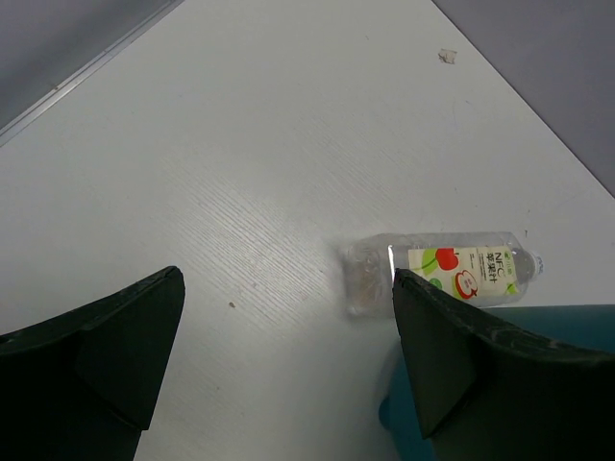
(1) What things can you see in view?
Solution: A clear plastic bottle with a label, a teal object, a pale flat surface and two dark gripper fingers.
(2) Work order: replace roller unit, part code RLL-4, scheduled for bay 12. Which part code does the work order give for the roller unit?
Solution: Part code RLL-4
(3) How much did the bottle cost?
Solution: I can't tell the bottle's price from the photo.
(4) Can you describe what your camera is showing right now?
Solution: A clear plastic bottle with a colourful label lies on its side on a pale, flat surface, next to a teal object, with two dark gripper fingers in the foreground.
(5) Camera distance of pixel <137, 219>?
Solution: 357mm
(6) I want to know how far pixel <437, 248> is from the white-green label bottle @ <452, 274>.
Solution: 28mm
